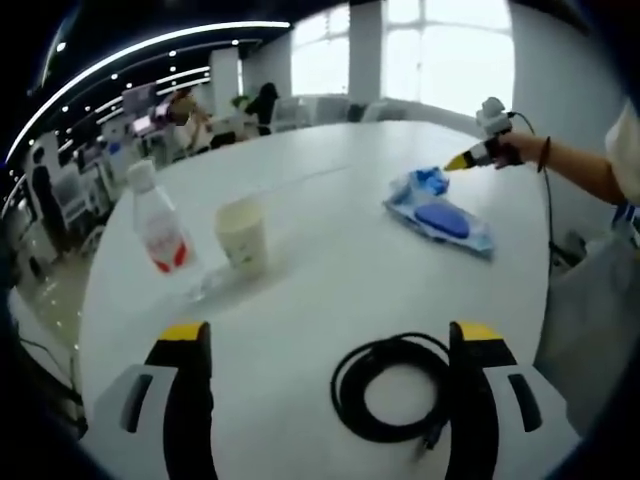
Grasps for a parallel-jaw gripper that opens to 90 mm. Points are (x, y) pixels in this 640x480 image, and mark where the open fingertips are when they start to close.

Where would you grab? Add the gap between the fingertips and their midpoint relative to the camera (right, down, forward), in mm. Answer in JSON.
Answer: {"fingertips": [[213, 246], [274, 226]], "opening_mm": 84, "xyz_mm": [-107, 2, 252]}

